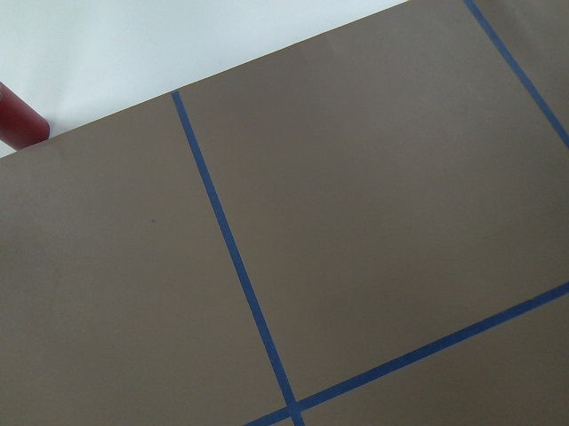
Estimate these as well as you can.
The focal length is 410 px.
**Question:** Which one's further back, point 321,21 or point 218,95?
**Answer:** Point 321,21.

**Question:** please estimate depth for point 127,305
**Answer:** 45.4 centimetres.

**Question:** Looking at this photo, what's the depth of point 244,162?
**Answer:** 49.5 centimetres.

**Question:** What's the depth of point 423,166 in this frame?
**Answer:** 47.9 centimetres.

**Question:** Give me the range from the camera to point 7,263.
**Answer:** 47.8 centimetres.

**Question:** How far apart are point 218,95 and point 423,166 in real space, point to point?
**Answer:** 26.7 centimetres.

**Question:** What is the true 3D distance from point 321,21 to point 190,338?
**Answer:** 48.7 centimetres.

